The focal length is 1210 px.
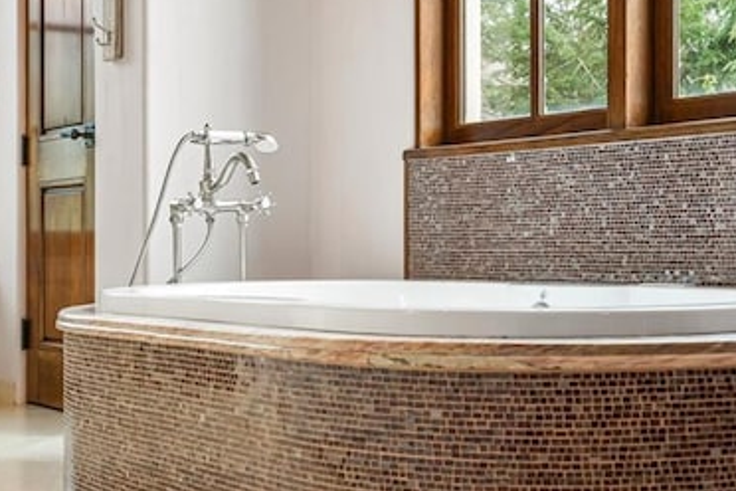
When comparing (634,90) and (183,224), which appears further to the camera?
(183,224)

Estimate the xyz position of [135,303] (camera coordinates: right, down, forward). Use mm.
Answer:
(-511, 128, 2688)

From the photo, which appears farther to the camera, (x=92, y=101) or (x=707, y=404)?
(x=92, y=101)

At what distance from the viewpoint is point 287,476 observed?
210cm

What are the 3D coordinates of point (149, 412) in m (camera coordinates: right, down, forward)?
(-0.45, 0.34, 2.49)

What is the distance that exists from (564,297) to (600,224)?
11.5 inches

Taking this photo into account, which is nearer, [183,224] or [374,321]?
[374,321]

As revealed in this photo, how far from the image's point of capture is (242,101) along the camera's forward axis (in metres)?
3.87

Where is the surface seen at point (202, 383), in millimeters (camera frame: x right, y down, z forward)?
(-312, 260, 2304)

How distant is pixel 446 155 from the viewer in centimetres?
354

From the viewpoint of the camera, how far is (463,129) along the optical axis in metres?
3.65

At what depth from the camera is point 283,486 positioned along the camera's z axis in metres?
2.11

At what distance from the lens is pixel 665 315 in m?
1.88

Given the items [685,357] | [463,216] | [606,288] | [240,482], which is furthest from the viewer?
[463,216]

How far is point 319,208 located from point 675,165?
4.65ft

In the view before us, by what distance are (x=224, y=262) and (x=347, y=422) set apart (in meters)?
1.84

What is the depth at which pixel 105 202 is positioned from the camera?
3830 mm

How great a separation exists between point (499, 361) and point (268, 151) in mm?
1751

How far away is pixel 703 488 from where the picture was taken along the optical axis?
1.84 m

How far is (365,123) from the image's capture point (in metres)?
3.85

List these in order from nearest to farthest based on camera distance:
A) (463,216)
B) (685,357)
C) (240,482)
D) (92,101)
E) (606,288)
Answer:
(685,357) → (240,482) → (606,288) → (463,216) → (92,101)

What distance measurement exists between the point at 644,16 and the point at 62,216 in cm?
228

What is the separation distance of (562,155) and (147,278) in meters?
1.29
